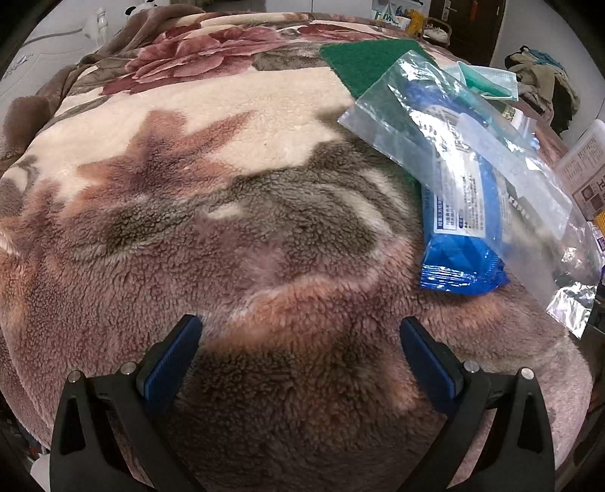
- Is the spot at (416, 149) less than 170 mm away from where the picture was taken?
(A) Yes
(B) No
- A
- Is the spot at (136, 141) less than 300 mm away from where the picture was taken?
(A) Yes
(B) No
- A
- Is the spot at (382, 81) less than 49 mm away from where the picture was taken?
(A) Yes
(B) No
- B
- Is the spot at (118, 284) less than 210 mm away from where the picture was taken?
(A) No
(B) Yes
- B
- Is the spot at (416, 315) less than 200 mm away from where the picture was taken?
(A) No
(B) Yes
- B
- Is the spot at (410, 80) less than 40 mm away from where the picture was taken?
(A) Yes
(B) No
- B
